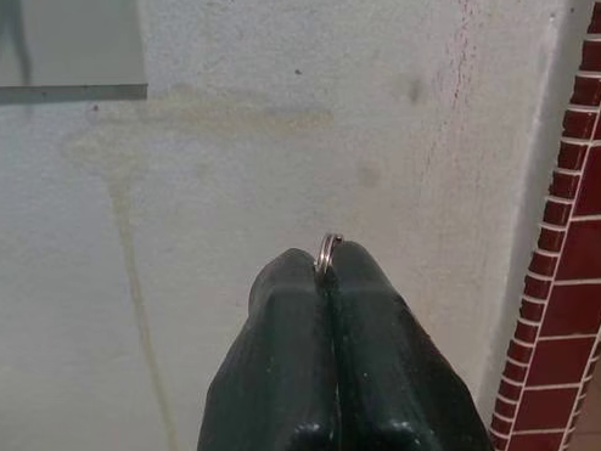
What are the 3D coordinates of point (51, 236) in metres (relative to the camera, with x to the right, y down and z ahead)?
(-0.193, 0.009, 0.369)

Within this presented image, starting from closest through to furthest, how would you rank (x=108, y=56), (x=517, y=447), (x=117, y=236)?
1. (x=108, y=56)
2. (x=117, y=236)
3. (x=517, y=447)

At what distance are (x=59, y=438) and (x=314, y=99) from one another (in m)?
0.387

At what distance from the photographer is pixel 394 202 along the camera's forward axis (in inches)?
14.82

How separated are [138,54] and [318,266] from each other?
0.936 feet

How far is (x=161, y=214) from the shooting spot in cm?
36.8

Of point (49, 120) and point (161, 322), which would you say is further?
point (161, 322)

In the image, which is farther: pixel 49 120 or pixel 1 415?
pixel 1 415

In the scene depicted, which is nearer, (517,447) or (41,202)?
(41,202)

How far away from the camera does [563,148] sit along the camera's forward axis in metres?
0.342

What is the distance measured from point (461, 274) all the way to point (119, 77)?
298 millimetres

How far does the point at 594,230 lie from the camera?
14.00 inches

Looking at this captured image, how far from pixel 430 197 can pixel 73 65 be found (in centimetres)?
26.9

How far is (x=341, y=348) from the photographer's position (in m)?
0.067

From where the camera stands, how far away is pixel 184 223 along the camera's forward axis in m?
0.372

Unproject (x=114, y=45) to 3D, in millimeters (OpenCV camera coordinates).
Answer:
(-122, -118, 318)

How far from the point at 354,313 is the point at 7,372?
1.475 ft

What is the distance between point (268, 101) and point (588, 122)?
0.685 feet

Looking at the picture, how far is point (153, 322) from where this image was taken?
1.326ft

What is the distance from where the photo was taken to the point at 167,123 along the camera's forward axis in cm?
34.2

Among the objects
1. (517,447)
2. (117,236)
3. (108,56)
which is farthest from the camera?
(517,447)

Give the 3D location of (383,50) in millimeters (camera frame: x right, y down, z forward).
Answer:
(55, -117, 334)

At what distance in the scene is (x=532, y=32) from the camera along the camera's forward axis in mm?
336
